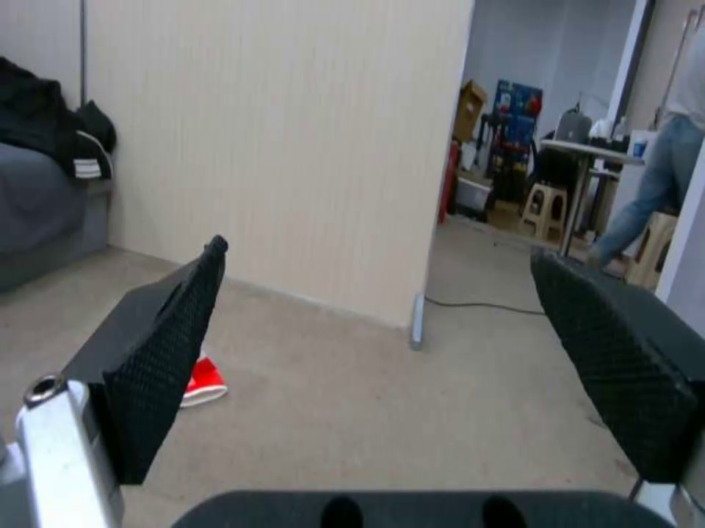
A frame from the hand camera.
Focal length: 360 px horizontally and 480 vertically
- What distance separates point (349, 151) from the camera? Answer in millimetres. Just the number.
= 1231
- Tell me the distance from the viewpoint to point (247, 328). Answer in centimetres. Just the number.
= 109.3
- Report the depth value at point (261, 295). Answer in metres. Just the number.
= 1.301
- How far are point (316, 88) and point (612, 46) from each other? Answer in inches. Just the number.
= 253.0
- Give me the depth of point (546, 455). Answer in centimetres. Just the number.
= 87.3
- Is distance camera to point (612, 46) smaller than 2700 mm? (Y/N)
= N
